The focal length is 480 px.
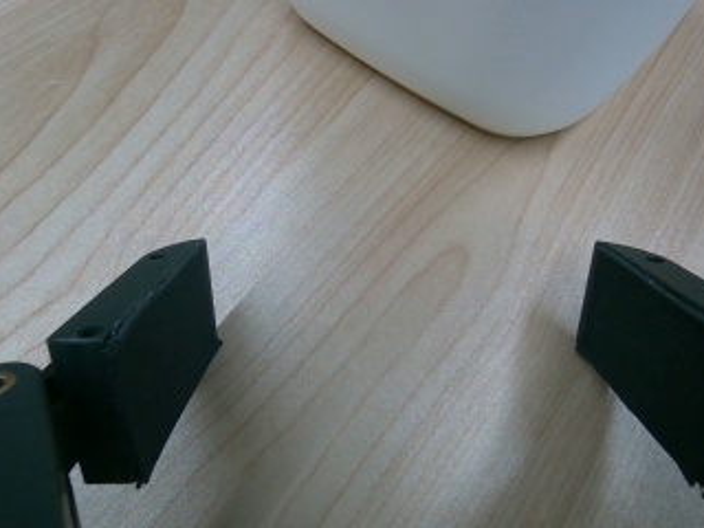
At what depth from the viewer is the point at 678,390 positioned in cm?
6.8

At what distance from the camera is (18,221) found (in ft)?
0.382

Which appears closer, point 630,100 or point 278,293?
point 278,293

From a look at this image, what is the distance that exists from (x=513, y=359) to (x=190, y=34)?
130 mm

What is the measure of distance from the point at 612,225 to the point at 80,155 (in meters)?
0.135

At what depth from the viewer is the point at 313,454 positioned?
0.092 metres

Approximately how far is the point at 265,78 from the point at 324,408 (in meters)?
0.093

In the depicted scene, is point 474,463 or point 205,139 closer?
point 474,463

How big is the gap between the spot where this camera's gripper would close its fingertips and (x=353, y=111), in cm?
5.3

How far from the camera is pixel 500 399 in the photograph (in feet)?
0.314

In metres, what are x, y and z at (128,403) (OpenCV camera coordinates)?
(-0.029, 0.018, 0.063)

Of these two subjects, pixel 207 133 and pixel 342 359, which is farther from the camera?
pixel 207 133

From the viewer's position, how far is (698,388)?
6.4 centimetres

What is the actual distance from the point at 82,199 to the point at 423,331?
8.9 centimetres

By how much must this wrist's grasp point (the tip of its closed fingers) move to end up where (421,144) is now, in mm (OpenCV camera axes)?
(7, -39, 11)

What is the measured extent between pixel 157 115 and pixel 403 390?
9.8 centimetres

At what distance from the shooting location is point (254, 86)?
135 millimetres

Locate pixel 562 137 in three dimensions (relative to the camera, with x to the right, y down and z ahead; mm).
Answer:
(56, -33, 125)

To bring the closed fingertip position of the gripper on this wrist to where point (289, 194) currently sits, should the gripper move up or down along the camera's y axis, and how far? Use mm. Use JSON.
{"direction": "up", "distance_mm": 25}

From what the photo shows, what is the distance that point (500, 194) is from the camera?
4.62 inches

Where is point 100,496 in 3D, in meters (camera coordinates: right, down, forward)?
(-0.046, 0.042, 0.087)

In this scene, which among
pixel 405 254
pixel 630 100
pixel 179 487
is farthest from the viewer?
pixel 630 100

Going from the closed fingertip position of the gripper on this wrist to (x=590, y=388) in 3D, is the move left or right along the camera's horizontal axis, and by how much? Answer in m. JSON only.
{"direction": "right", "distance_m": 0.037}

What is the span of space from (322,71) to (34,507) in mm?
122

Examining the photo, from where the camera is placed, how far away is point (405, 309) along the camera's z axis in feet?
0.343

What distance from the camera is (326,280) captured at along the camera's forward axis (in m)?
0.108

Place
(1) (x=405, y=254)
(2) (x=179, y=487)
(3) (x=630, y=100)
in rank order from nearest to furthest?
(2) (x=179, y=487) → (1) (x=405, y=254) → (3) (x=630, y=100)
